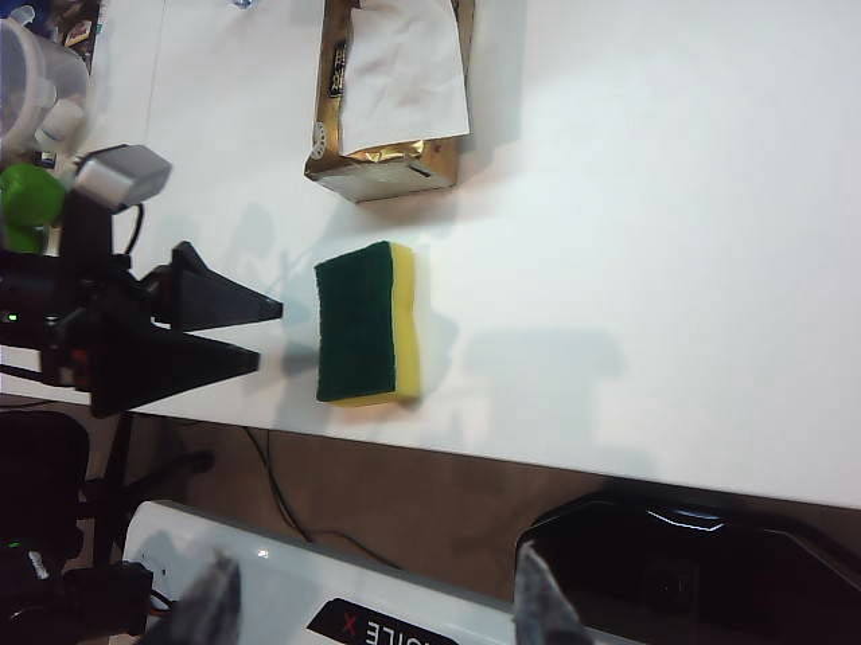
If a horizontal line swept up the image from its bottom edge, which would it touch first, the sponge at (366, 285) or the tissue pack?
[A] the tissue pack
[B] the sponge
B
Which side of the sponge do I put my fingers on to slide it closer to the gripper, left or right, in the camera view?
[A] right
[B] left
B
